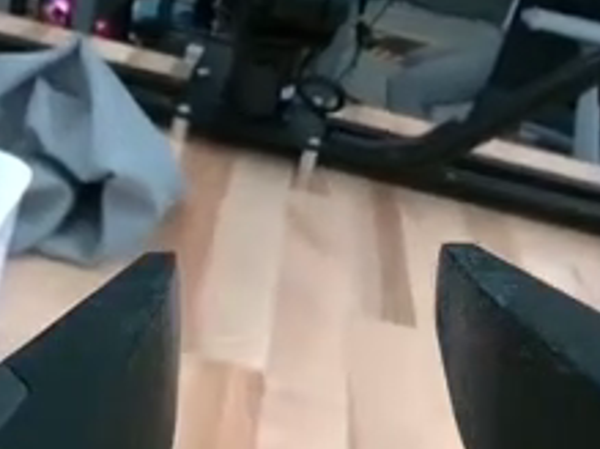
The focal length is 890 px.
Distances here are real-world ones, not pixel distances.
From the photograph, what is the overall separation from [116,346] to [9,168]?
355 mm

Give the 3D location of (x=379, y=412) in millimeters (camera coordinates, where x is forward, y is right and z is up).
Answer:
(467, 39, -94)

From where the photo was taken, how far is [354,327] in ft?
1.750

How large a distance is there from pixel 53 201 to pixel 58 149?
0.131 ft

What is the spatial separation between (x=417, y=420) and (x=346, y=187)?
278 millimetres

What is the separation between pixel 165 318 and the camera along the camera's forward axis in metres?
0.090

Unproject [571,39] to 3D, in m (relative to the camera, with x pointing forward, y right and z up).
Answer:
(2.063, 0.619, 0.428)

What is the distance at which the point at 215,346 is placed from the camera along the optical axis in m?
0.477

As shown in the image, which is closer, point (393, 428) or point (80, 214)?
point (393, 428)

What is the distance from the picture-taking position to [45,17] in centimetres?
251.5

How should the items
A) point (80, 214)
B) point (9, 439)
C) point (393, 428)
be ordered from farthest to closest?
point (80, 214)
point (393, 428)
point (9, 439)

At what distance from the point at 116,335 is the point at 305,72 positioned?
0.653m

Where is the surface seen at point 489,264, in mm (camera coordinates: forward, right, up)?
(102, 21, -4)

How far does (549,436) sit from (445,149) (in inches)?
26.72

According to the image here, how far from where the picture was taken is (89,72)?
55.3 cm

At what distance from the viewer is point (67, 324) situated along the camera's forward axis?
0.083 m

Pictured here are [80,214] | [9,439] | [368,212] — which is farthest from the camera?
[368,212]

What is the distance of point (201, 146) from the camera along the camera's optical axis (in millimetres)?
711

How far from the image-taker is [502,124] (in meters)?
0.730

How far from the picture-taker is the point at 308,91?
0.739 m

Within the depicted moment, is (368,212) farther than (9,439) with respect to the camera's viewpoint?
Yes

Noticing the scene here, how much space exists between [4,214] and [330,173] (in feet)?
1.252
